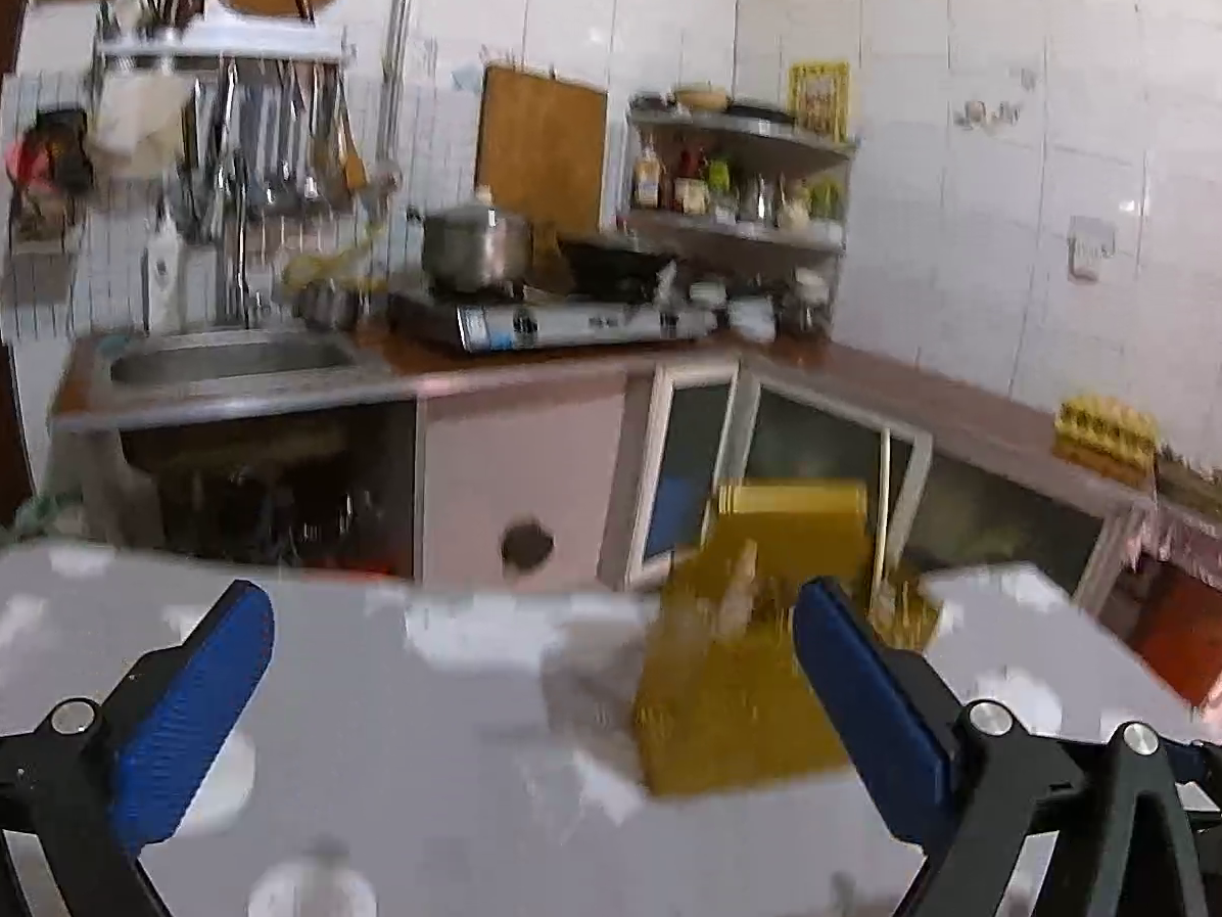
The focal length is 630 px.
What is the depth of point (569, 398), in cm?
133.4
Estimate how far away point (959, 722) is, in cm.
6.4
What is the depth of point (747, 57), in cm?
200.5
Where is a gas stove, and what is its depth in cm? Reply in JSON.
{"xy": [486, 322], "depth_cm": 118.0}
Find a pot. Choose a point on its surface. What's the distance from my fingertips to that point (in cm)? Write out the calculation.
Where the fingertips would meet: pixel (527, 574), depth: about 13.1 cm
Pot: pixel (475, 248), depth: about 126.9 cm
Ahead = object depth - fingertip depth = 126.9 - 13.1 = 113.8 cm
Right of the fingertips: about -10.9 cm
Down from the fingertips: about -36.4 cm
Distance = sqrt(ahead^2 + right^2 + down^2) = sqrt(113.8^2 + (-10.9)^2 + (-36.4)^2) = 120.0 cm
